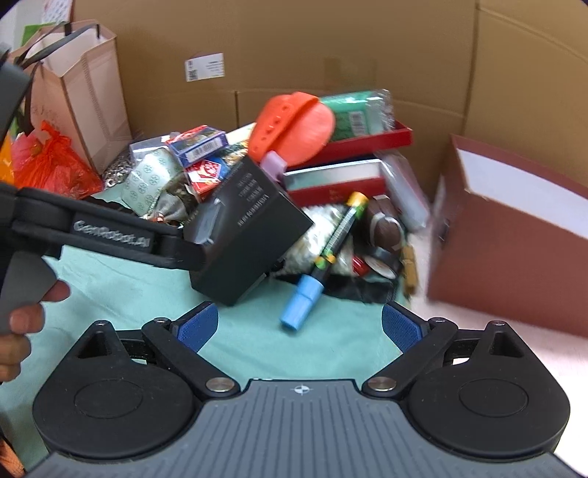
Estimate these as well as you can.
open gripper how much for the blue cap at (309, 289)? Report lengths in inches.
0.7
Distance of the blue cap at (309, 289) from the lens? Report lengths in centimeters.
20.6
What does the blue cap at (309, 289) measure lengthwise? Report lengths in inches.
1.7
